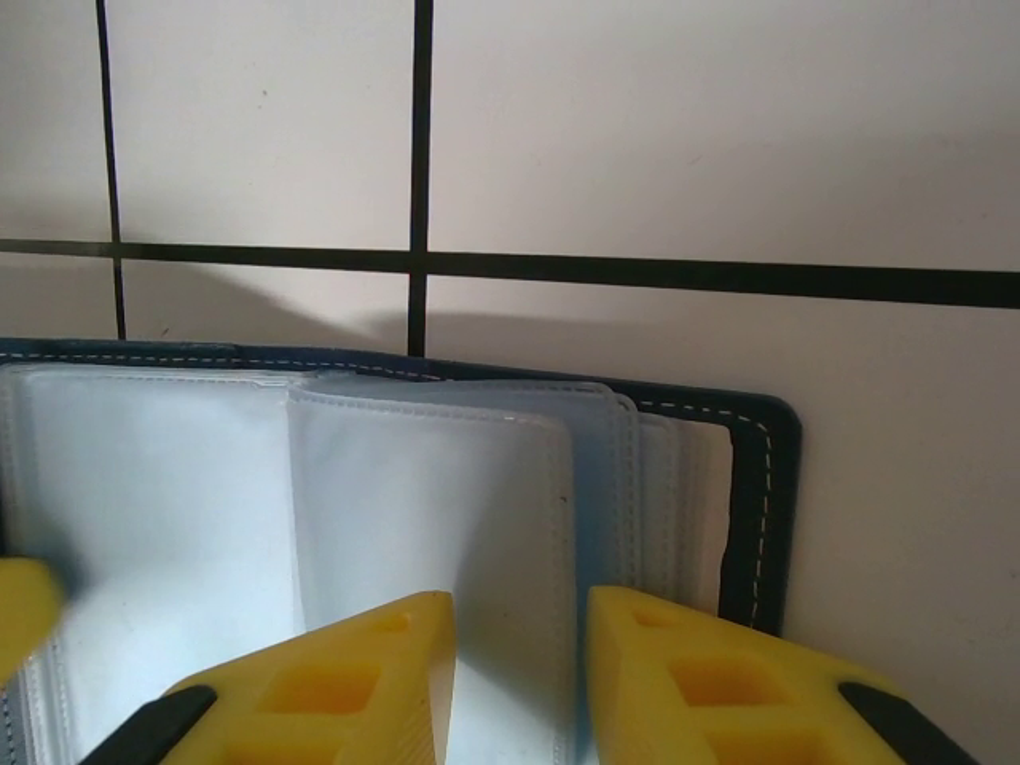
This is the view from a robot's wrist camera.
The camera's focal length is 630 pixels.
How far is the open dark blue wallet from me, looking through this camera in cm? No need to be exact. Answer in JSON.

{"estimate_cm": 12}

